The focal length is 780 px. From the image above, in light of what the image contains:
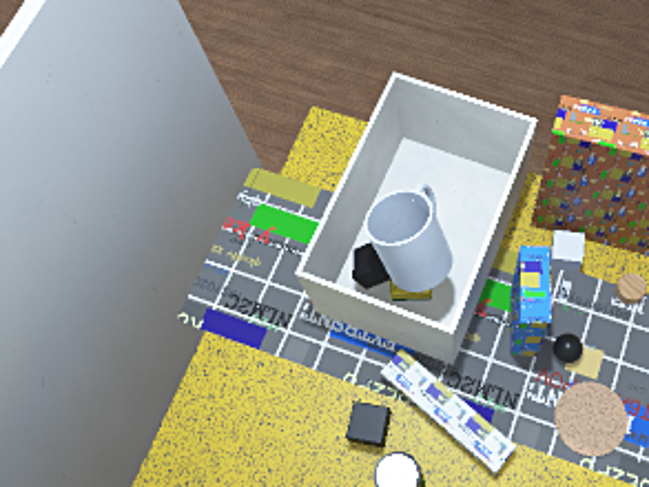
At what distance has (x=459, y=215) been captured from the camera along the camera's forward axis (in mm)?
1110

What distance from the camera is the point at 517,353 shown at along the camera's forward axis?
1015mm

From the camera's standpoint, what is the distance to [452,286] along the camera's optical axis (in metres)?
1.074

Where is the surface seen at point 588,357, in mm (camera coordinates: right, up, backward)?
(353, -154, -1012)

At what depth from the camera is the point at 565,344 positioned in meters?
0.985

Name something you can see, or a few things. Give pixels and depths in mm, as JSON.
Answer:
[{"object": "block", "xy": [368, 423], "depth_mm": 985}, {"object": "can", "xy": [399, 479], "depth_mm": 871}, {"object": "mug", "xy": [417, 253], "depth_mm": 893}, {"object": "box", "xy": [530, 299], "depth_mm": 880}]

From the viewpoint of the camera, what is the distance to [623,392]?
0.988m

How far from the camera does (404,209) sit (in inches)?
37.38

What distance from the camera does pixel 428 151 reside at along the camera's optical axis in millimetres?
1154

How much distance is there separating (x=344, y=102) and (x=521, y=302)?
1.319 metres

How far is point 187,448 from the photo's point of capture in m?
1.058

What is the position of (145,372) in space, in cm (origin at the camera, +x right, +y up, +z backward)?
(-29.8, -21.9, -139.9)
